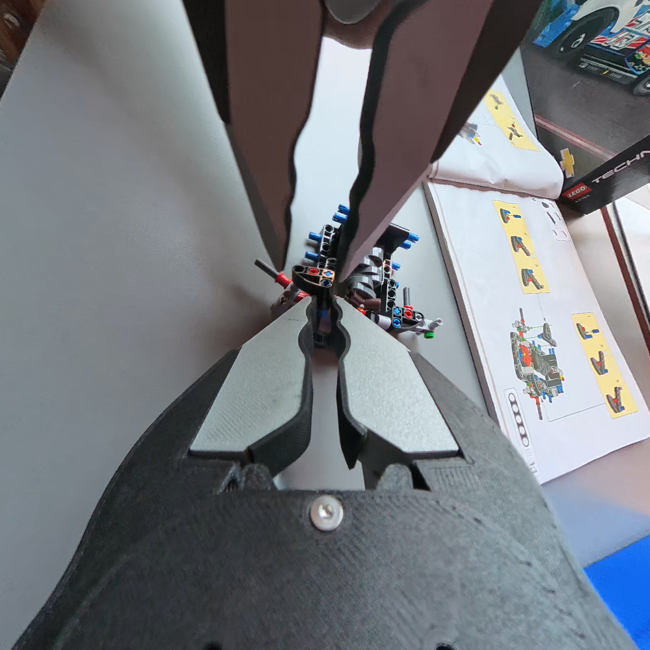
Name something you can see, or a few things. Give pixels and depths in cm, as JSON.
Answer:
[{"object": "lego box", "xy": [598, 123], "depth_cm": 29.5}, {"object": "matching curved beam", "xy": [408, 315], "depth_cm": 17.3}]

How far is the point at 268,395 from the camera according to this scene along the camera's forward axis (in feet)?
0.257

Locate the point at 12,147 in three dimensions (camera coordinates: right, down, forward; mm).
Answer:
(-164, -93, 143)

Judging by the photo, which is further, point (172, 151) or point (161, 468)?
point (172, 151)

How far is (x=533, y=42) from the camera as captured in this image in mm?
394

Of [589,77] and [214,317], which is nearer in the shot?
[214,317]

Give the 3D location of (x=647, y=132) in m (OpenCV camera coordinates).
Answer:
(0.300, -0.178, 0.253)

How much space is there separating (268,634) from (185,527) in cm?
2.1

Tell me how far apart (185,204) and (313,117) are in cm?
13.7

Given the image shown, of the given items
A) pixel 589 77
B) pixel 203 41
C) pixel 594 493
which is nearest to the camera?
pixel 203 41

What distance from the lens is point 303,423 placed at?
73mm

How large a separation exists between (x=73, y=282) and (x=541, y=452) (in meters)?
0.324

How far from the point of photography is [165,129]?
176 millimetres

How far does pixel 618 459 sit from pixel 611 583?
0.367 ft

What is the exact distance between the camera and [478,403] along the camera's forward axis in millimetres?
207

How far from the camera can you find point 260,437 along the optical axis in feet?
0.219

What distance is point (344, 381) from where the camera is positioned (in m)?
0.083

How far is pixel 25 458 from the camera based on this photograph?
11.4 cm
